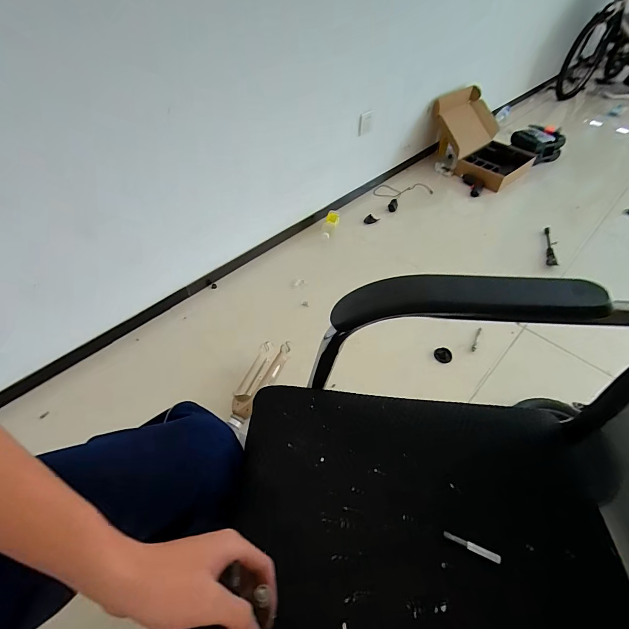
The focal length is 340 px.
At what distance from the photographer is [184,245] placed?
103.6cm

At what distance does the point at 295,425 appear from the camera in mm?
463

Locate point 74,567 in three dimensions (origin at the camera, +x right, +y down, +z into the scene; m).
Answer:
(-0.173, 0.183, 0.249)

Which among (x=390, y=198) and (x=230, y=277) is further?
(x=390, y=198)

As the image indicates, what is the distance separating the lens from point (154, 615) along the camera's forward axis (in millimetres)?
239

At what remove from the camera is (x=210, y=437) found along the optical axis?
15.92 inches

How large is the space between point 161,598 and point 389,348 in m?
0.974

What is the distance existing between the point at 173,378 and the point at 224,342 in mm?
194

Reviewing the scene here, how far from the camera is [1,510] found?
25.6 cm

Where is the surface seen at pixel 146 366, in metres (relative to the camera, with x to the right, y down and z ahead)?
(-0.530, 0.163, 1.089)

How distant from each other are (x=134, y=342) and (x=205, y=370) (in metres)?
0.243

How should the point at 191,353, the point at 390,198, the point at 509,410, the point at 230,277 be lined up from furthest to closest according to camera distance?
the point at 390,198 > the point at 230,277 > the point at 191,353 > the point at 509,410

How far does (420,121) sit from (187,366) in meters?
1.604

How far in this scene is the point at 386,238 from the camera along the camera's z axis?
1.488m

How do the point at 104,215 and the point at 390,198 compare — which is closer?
the point at 104,215

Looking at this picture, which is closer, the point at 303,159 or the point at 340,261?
the point at 303,159

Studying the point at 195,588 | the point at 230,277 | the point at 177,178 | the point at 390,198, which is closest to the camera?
the point at 195,588

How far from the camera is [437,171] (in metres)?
1.821

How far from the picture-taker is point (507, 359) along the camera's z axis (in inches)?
42.55

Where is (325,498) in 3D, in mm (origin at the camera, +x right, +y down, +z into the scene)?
(13, 218, 408)

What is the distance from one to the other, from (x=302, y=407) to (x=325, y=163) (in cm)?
115.7

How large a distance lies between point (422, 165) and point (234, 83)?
5.244 ft

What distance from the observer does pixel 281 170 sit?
43.28 inches
